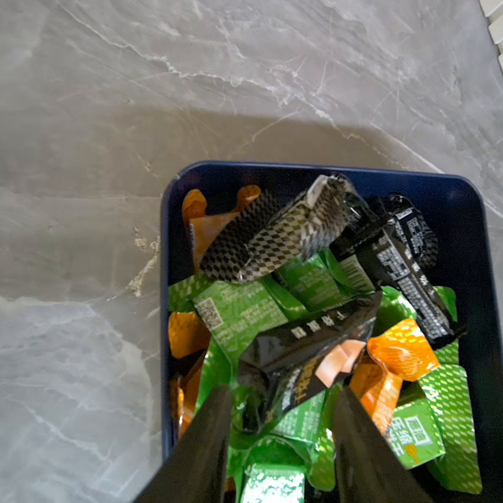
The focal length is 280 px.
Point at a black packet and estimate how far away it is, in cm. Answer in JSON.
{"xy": [282, 359], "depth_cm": 11.6}
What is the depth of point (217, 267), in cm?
13.9
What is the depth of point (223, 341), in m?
0.130
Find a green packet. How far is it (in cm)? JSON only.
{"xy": [455, 468], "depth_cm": 17.6}
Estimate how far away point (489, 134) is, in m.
0.265
